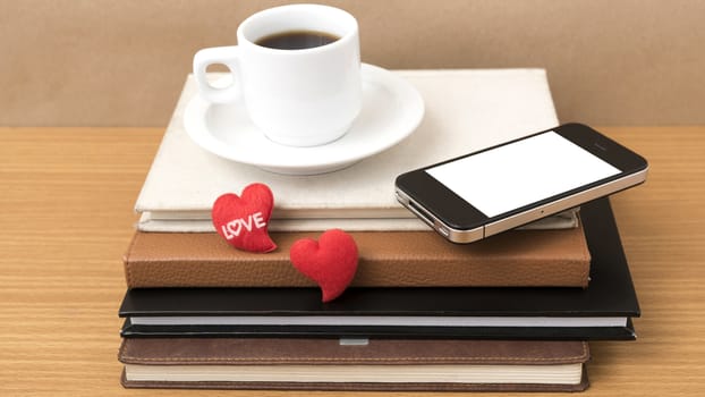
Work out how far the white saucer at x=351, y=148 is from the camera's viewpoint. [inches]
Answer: Close to 25.6 in.
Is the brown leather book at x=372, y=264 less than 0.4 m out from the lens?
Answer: no
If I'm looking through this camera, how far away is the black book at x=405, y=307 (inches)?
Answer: The black book at x=405, y=307 sits about 23.9 in away.
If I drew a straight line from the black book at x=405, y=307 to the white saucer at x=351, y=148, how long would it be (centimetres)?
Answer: I'd say 8.4 cm.
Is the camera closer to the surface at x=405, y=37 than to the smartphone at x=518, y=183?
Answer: no
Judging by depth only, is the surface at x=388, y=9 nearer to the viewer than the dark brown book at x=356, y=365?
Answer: no
